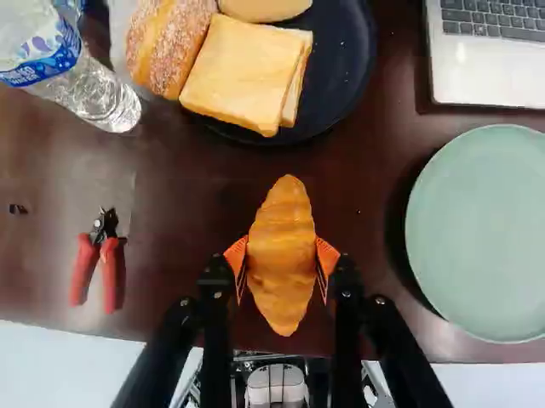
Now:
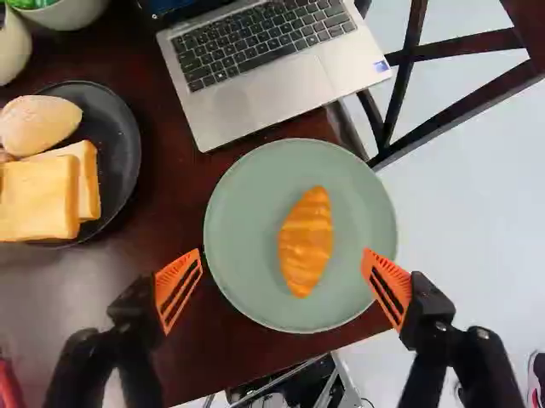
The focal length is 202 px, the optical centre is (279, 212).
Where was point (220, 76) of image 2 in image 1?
[479, 29]
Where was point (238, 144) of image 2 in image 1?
[472, 110]
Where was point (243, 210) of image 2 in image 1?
[458, 186]
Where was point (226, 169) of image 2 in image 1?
[447, 133]
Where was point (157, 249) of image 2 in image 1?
[343, 189]
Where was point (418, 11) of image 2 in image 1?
out of view
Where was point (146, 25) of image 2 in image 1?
out of view
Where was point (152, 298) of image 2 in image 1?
on the gripper
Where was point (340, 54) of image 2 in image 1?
out of view
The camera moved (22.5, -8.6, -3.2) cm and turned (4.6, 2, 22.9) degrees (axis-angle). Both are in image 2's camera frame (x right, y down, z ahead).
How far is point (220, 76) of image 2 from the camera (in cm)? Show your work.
Same point in image 1: (479, 29)
Lens distortion: too large to triangulate
Estimated depth ≈ 29.6 cm
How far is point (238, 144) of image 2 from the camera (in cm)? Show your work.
Same point in image 1: (472, 110)
Lens distortion: too large to triangulate
Estimated depth ≈ 29.8 cm
